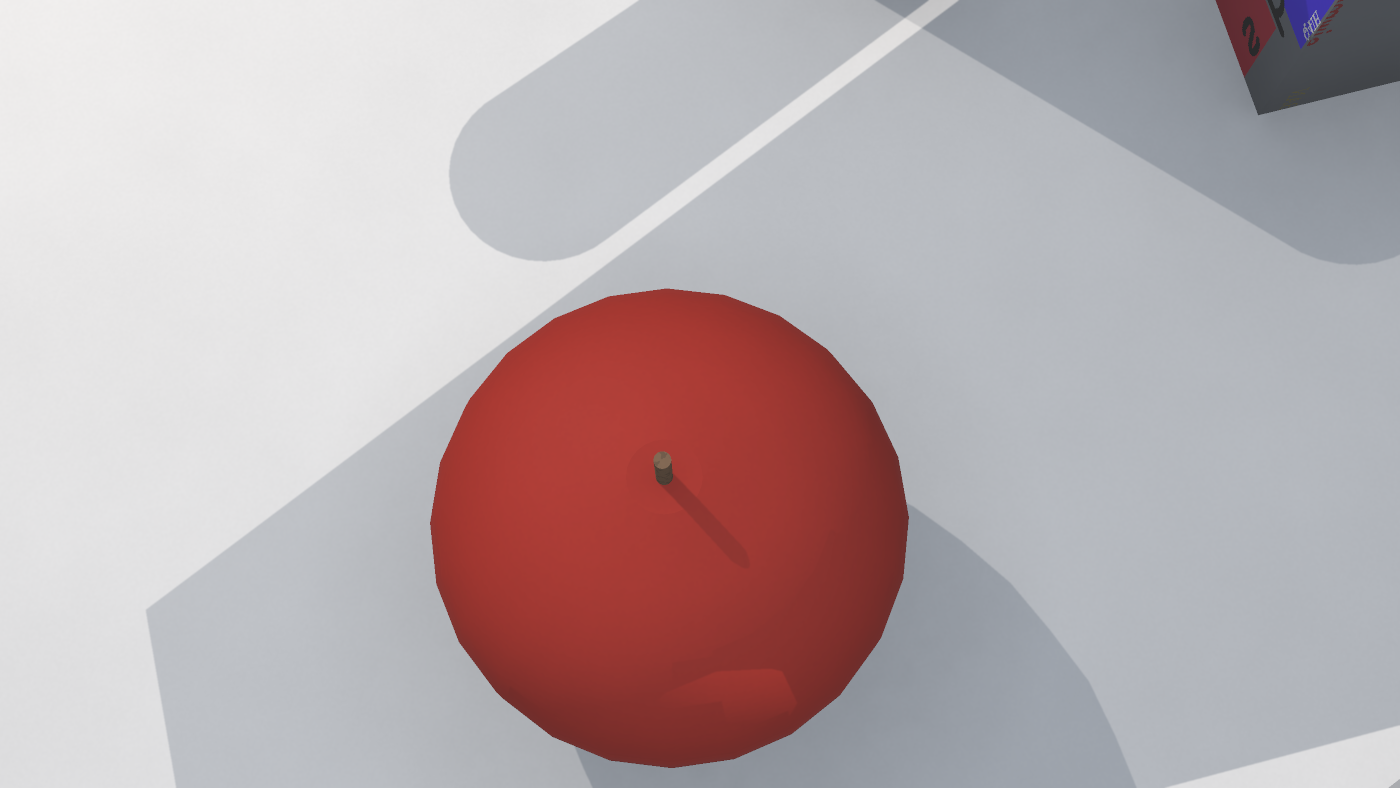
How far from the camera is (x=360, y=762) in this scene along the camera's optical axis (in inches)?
12.51

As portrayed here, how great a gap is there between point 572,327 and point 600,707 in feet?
0.19

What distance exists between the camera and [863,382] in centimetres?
33.6

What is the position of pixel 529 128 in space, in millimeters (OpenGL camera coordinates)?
(-33, 52, -351)

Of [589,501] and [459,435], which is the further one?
[459,435]

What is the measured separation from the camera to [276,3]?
0.36 meters

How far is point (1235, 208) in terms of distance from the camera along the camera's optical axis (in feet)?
1.13

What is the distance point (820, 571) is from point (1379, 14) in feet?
0.49

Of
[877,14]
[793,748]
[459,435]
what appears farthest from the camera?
[877,14]

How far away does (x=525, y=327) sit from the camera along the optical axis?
34.0cm

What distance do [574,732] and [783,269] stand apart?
0.11m

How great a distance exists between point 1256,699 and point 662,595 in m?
0.12

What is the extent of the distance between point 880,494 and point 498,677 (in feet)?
0.21

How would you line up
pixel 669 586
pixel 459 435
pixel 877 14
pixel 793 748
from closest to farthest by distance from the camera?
1. pixel 669 586
2. pixel 459 435
3. pixel 793 748
4. pixel 877 14

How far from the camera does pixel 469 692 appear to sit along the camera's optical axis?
0.32m

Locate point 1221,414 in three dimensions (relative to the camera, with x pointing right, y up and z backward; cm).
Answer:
(9.7, -0.4, -33.4)

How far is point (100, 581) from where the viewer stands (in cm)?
32.7

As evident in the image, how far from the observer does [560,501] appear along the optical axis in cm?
26.0

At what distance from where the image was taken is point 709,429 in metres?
0.26

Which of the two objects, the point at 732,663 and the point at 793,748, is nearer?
the point at 732,663

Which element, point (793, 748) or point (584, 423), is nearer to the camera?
point (584, 423)

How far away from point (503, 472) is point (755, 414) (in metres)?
0.04

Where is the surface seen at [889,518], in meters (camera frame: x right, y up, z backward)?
(0.029, -0.019, -0.275)
